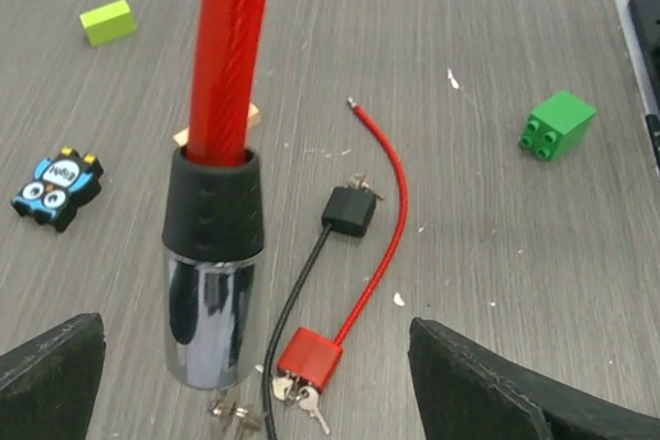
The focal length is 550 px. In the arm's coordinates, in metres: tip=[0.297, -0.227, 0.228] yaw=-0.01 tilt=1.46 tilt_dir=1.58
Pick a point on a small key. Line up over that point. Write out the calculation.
Small key: pixel (307, 394)
Where the gripper would land: (253, 329)
Gap right in the image ≈ -0.001 m
Gap up in the image ≈ 0.058 m (as if seen from straight overhead; perspective puts the point's pixel below the landing spot)
Image right, in the arm's axes = (cos(yaw), sin(yaw)) = (cos(-0.01), sin(-0.01)) = (1.000, -0.010)
Image up, in the arm's axes = (-sin(yaw), cos(yaw)) = (0.010, 1.000)
Move = gap right * image right + gap up * image up = -0.001 * (1.000, -0.010) + 0.058 * (0.010, 1.000) = (0.000, 0.058) m
New position = tip + move = (0.297, -0.227) + (0.000, 0.058) = (0.297, -0.169) m
Length of the move = sqrt(0.000^2 + 0.058^2) = 0.058 m
Already lined up (within 0.02 m)? 0.058 >= 0.02, so no
